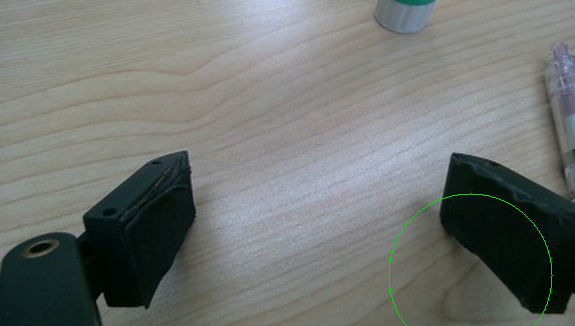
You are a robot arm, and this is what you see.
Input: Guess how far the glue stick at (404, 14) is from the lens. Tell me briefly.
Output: Close to 128 mm.
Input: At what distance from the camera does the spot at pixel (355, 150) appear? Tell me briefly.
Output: Roughly 111 mm.
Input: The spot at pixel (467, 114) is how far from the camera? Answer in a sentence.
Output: The spot at pixel (467, 114) sits about 117 mm away.
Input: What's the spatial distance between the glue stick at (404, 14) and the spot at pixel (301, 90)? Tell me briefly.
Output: roughly 58 mm
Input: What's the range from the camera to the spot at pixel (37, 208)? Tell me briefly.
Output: Close to 102 mm.
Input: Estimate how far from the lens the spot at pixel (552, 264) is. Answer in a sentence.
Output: The depth is 59 mm.
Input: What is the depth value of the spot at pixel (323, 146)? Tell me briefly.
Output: 112 mm, roughly.
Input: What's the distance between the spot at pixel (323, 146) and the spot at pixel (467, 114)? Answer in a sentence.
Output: I get 60 mm.
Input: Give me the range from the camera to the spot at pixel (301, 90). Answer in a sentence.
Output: The camera is 123 mm from the spot at pixel (301, 90).
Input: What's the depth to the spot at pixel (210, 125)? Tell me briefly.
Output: Maybe 116 mm.
